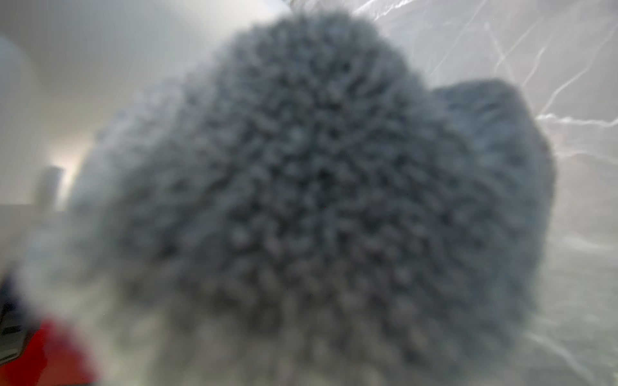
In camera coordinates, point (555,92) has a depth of 3.5 in.
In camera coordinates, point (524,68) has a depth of 3.8 in.
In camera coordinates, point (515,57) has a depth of 3.9 in.
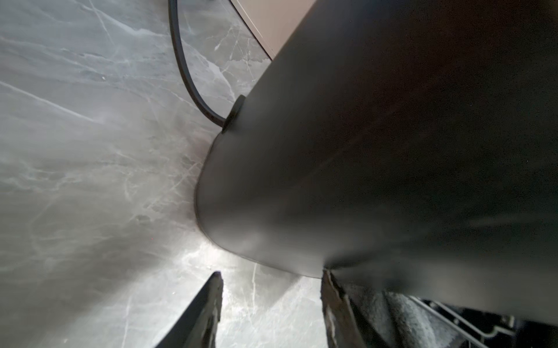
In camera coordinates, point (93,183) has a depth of 4.9 in.
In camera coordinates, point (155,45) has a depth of 6.5 in.
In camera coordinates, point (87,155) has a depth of 5.0 in.
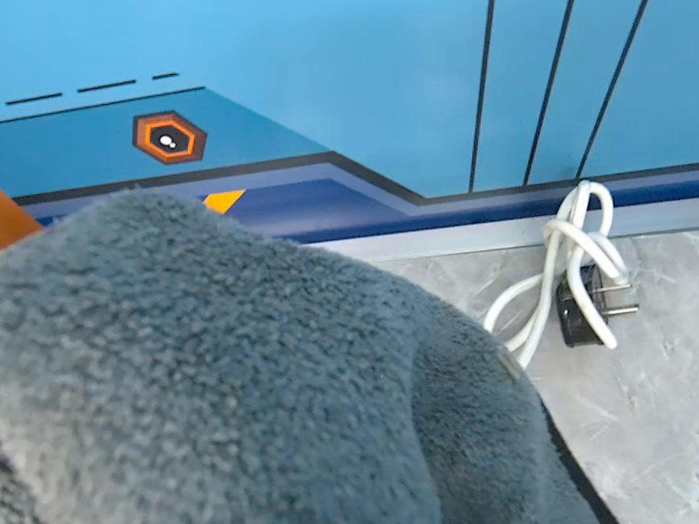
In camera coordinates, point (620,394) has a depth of 13.6 in.
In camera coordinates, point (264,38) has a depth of 11.7 in.
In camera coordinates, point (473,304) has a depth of 15.3 in.
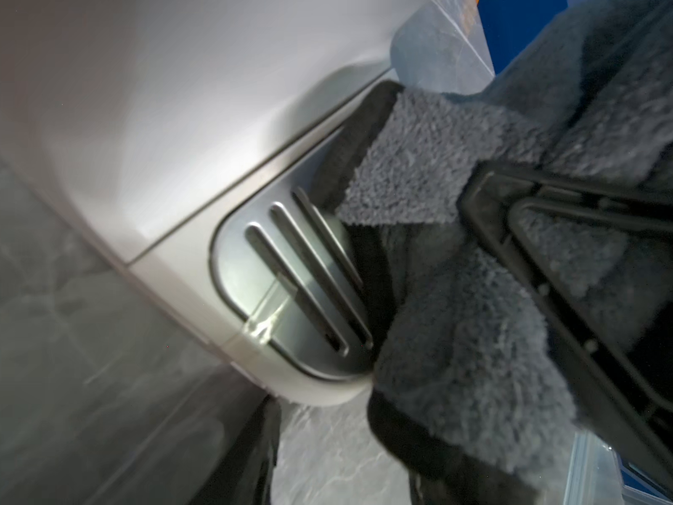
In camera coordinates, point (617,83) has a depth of 2.6 in.
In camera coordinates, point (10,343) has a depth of 2.5 in.
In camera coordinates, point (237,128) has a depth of 2.8 in.
